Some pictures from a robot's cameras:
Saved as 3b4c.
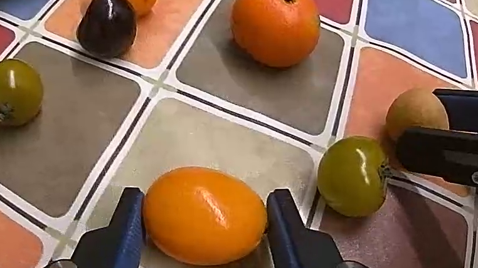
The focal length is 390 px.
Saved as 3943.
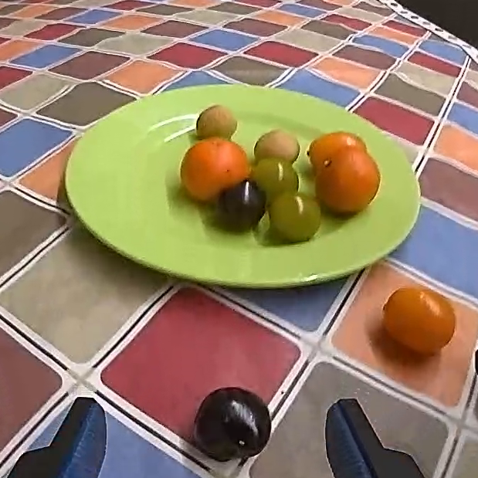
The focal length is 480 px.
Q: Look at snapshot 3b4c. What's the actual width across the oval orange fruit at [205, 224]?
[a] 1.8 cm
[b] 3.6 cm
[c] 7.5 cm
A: b
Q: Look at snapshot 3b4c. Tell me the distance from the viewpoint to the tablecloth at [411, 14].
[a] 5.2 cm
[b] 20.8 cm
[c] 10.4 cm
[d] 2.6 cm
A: b
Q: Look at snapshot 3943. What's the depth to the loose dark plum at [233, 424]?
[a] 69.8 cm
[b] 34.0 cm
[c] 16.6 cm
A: c
